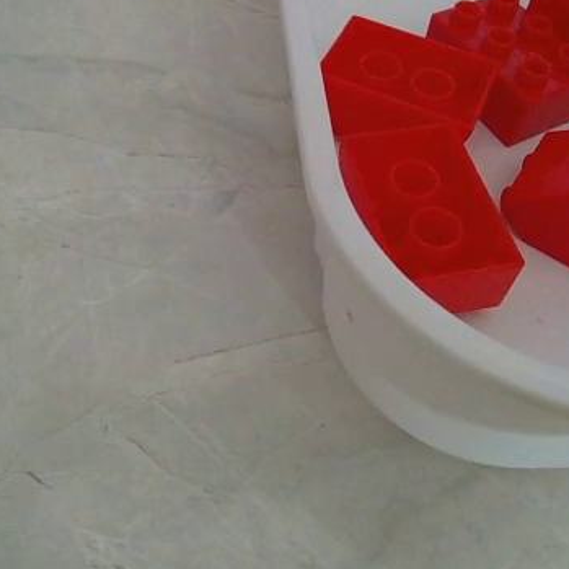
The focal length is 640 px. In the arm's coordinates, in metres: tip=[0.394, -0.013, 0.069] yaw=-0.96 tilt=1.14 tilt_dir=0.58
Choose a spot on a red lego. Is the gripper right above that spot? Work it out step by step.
Red lego: pixel (421, 201)
Going straight down, the gripper lands at: (259, 558)
Offset right in the image ~ 0.038 m
Offset up in the image ~ 0.073 m
Image right, in the arm's axes = (cos(yaw), sin(yaw)) = (cos(-0.96), sin(-0.96)) = (0.574, -0.819)
Image up, in the arm's axes = (-sin(yaw), cos(yaw)) = (0.819, 0.574)
Move = offset right * image right + offset up * image up = 0.038 * (0.574, -0.819) + 0.073 * (0.819, 0.574) = (0.082, 0.011) m
Target = tip + move = (0.394, -0.013) + (0.082, 0.011) = (0.476, -0.002) m
Distance to move = sqrt(0.082**2 + 0.011**2) = 0.083 m
Lined up (within 0.02 m)? 0.083 >= 0.02, so no
